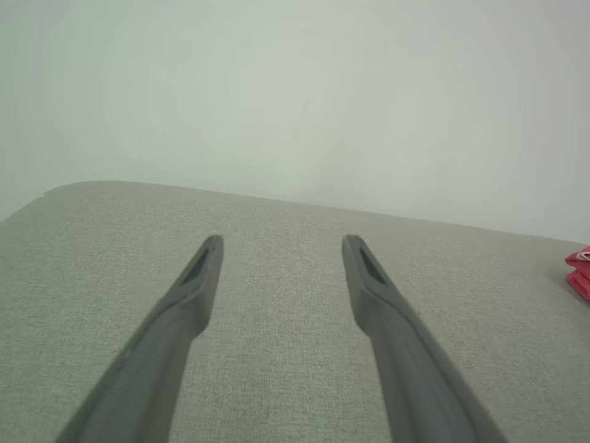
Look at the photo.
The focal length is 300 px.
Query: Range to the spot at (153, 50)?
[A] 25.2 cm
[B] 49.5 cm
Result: B
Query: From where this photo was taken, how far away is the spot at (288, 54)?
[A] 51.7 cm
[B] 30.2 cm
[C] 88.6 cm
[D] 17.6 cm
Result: A
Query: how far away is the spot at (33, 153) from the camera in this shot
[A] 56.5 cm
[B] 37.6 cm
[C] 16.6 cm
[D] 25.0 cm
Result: A
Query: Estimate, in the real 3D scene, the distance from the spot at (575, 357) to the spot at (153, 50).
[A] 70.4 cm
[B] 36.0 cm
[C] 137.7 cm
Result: A
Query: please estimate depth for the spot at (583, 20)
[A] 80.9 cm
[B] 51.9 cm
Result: B
